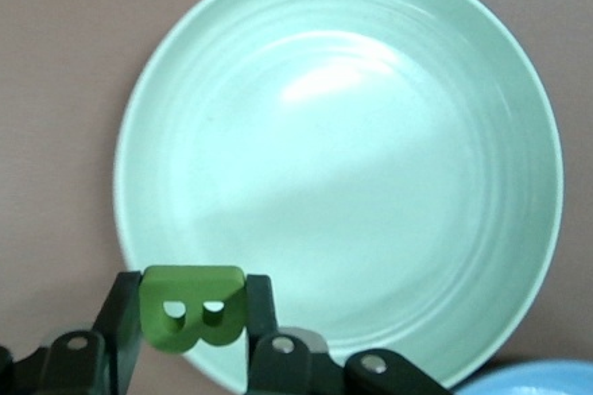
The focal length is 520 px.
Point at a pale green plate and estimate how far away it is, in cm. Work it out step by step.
Location: (338, 132)
Opposite edges: (150, 60), (554, 243)
Size in the image = √((554 - 150)² + (243 - 60)²) = 444 px
Actual size ≈ 19.4 cm
Depth = focal length · actual size / size in the image = 520 · 19.4 / 444 = 22.7 cm
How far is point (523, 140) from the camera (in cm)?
24.1
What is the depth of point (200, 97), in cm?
23.5
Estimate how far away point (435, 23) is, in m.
0.242
